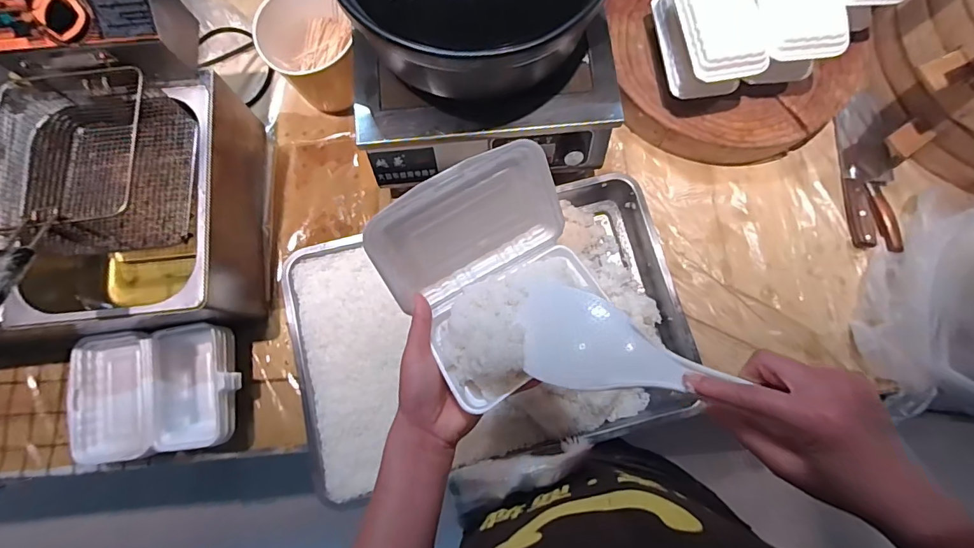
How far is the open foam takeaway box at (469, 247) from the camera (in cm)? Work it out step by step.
Edges: (411, 187), (528, 380)
Physical span ≈ 21.2 cm
Span in pixels = √((528 - 411)² + (380 - 187)²) = 226 px
Focal length ≈ 450 px
Distance from the camera = focal length · physical span / span in pixels = 450 · 21.2 / 226 = 42.2 cm
